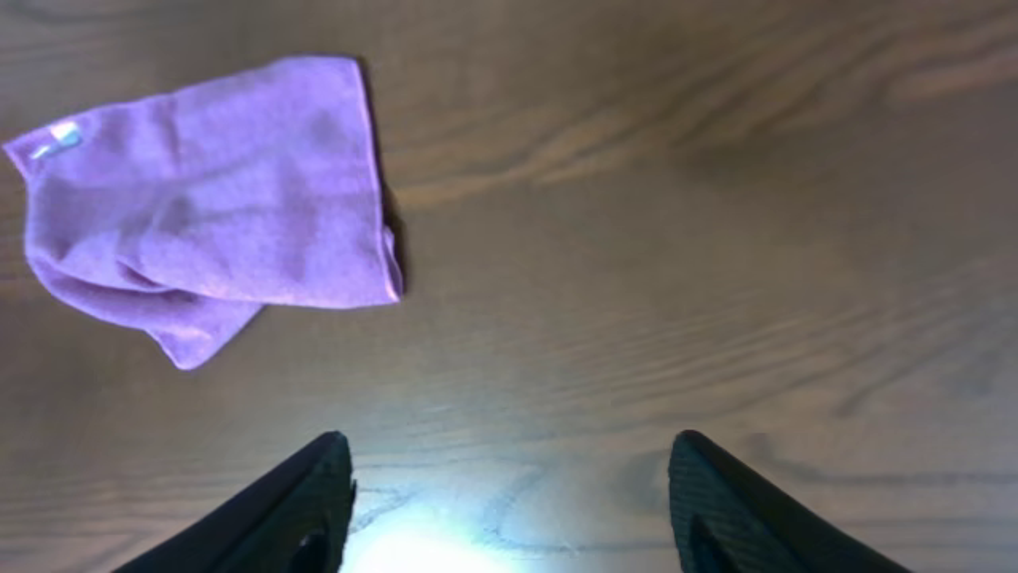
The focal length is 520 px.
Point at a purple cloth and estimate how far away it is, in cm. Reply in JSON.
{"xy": [207, 188], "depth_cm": 34.7}
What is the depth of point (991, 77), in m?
0.304
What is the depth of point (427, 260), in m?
0.342
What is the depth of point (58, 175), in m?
0.378
